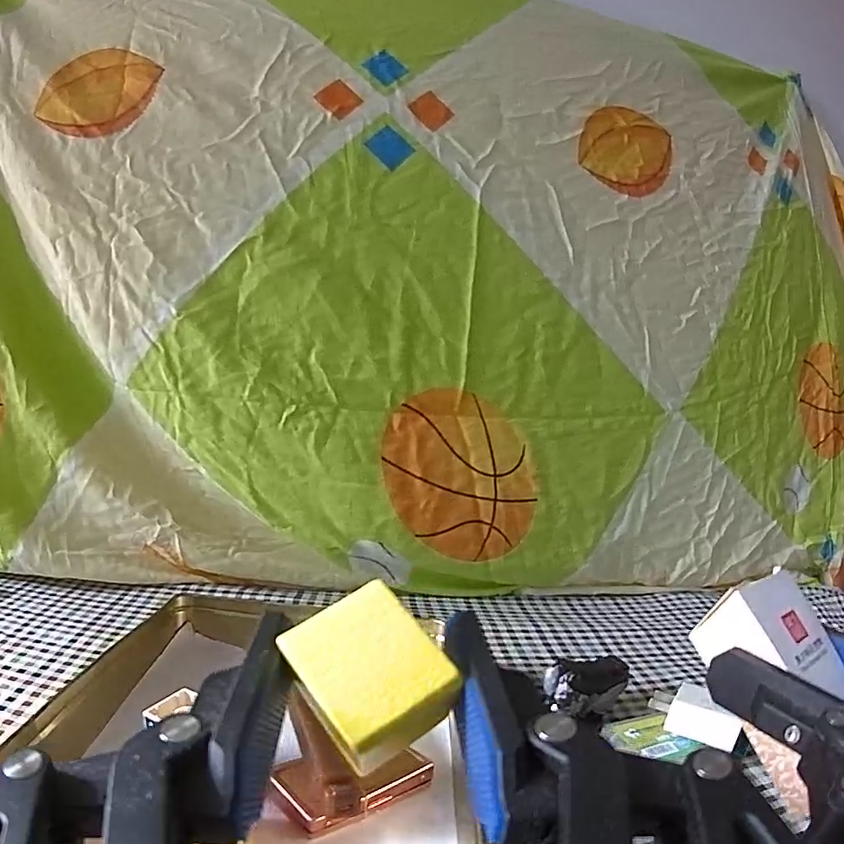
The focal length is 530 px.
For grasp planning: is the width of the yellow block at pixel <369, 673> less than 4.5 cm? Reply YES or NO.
YES
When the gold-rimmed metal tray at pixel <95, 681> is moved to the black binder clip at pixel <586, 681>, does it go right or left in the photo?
right
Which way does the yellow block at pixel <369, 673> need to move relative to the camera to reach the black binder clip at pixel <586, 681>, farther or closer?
farther
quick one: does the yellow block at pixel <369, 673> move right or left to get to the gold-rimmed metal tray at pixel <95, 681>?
left
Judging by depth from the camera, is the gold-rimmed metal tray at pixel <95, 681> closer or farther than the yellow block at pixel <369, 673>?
farther
